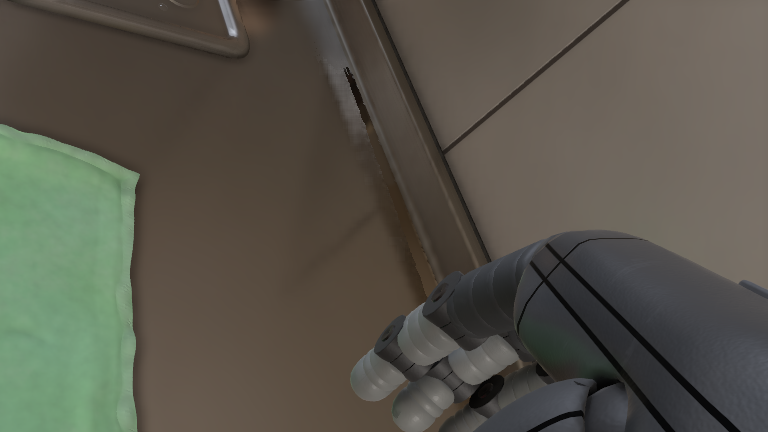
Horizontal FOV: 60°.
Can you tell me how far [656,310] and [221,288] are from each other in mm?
329

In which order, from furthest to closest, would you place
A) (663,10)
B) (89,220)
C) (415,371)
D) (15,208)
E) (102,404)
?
(663,10)
(89,220)
(15,208)
(102,404)
(415,371)

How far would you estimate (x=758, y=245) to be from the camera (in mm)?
380

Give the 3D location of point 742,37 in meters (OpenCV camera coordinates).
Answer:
(0.211, -0.105, 0.392)

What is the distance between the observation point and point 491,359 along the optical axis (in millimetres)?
164

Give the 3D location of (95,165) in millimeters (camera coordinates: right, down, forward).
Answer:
(-156, -27, 362)

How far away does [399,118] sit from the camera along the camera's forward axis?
563 millimetres

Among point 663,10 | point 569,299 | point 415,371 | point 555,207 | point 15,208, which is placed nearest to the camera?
point 569,299

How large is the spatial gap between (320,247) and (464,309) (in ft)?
1.042

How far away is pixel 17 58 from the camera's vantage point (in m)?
0.375

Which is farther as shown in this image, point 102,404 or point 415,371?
point 102,404

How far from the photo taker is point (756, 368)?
0.061 metres

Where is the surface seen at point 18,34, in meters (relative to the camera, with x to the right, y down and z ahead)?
(-0.210, -0.104, 0.384)

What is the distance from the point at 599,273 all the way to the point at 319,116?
1.486 ft

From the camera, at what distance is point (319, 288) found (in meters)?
0.431

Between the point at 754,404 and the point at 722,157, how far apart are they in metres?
0.381

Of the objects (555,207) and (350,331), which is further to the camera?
(555,207)

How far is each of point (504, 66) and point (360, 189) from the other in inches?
5.71

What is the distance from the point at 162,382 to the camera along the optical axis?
329 mm

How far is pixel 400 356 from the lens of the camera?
0.162 m

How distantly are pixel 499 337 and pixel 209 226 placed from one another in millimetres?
273

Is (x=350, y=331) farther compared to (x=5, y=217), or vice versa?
(x=350, y=331)

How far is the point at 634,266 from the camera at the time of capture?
9.2cm
